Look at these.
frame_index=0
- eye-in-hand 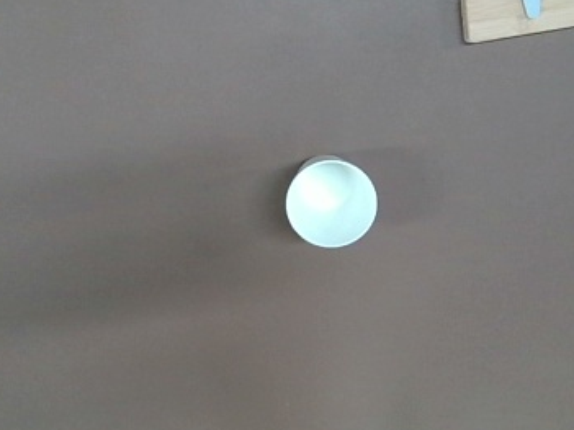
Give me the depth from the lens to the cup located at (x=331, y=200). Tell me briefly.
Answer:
0.562 meters or so.
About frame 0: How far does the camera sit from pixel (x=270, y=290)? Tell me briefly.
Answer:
That's 0.644 meters.
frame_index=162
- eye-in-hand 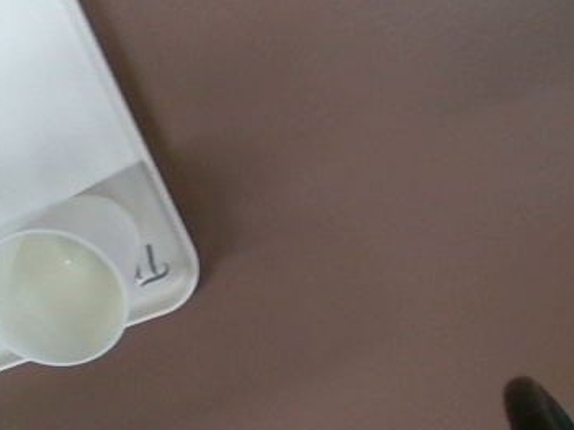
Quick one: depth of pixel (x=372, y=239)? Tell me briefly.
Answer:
Looks like 0.393 meters.
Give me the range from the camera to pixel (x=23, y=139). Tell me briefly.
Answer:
0.364 meters, roughly.
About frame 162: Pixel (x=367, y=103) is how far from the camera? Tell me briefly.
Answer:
Pixel (x=367, y=103) sits about 0.364 meters away.
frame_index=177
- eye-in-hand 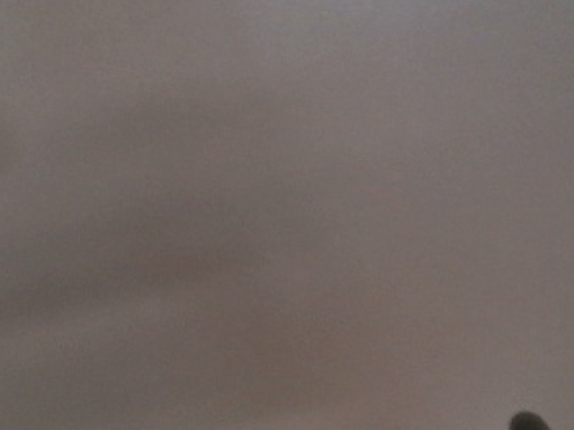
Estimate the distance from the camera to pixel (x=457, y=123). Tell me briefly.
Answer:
Pixel (x=457, y=123) sits about 0.523 meters away.
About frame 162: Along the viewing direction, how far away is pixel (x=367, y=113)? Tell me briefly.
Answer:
Close to 0.366 meters.
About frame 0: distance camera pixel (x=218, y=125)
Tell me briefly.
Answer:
Approximately 0.599 meters.
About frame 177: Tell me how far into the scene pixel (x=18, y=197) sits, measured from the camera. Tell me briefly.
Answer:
0.522 meters, roughly.
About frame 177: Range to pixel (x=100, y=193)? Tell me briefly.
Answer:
The camera is 0.525 meters from pixel (x=100, y=193).
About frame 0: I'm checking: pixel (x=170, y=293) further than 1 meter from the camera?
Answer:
No
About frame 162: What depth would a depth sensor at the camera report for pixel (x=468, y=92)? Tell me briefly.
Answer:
Depth: 0.363 meters.
